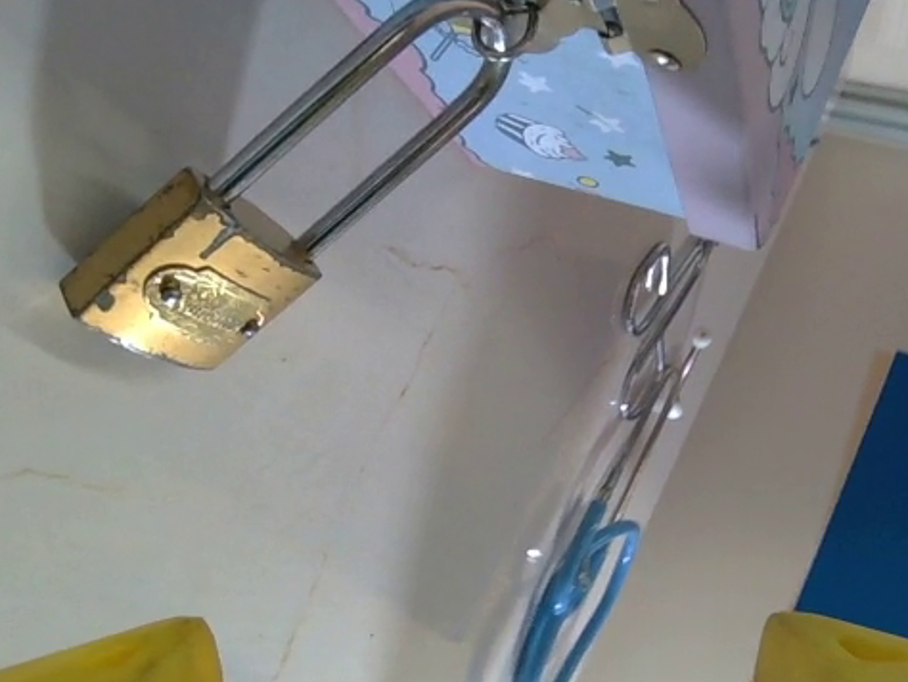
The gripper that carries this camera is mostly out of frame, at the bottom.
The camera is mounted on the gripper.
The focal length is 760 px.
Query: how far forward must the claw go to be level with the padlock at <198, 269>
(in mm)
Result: 32 mm ahead.
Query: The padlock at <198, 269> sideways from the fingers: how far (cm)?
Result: That's 4.1 cm to the left.
